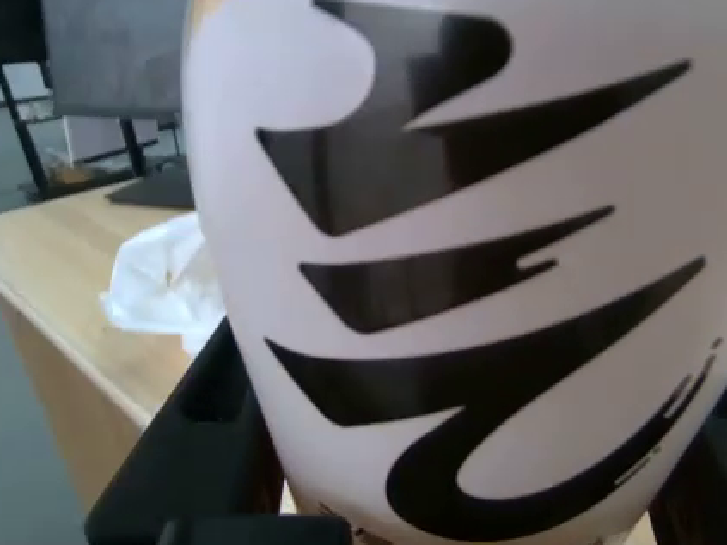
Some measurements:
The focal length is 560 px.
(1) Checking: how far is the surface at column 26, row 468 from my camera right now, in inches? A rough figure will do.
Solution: 67
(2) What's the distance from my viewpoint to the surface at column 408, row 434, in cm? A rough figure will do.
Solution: 6
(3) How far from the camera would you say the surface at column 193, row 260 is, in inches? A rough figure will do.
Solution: 19
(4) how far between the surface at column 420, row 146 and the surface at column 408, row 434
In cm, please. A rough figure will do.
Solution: 3
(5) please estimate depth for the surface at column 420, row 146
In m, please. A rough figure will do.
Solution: 0.05
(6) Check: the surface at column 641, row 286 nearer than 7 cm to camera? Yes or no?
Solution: Yes.
